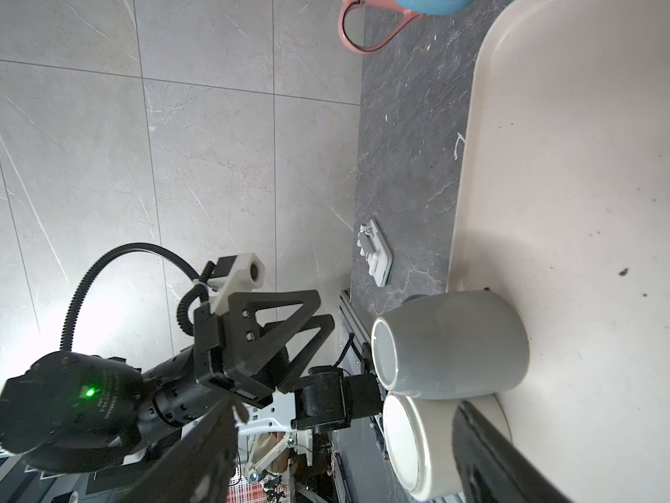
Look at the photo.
(1) Relative to the handle at pixel (x=408, y=18), does the mug at pixel (x=450, y=346) belong to the foreground or the background of the shot?
Solution: The foreground.
(2) One statement says the mug at pixel (x=450, y=346) is right of the image centre; another says it is left. Which should be rejected, the second or the first?
Solution: The second.
(3) Of the left or right border of the picture, which does the mug at pixel (x=450, y=346) sit away from?
Solution: Left.
(4) Pulled directly away from the camera, would the handle at pixel (x=408, y=18) lead the way ahead of the mug at pixel (x=450, y=346)?
Solution: Yes.
